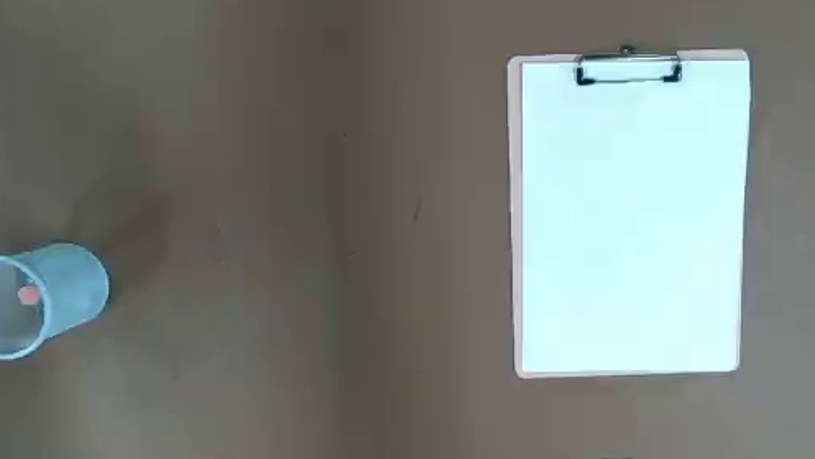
Given the clipboard seen at (626, 139) and the blue cup seen at (5, 303), the object that is smaller in reality is the blue cup.
Which way the blue cup seen at (5, 303) moves to reach the clipboard seen at (626, 139), left or right in the image: right.
In image terms, the vertical direction the blue cup seen at (5, 303) must move to reach the clipboard seen at (626, 139) is up.
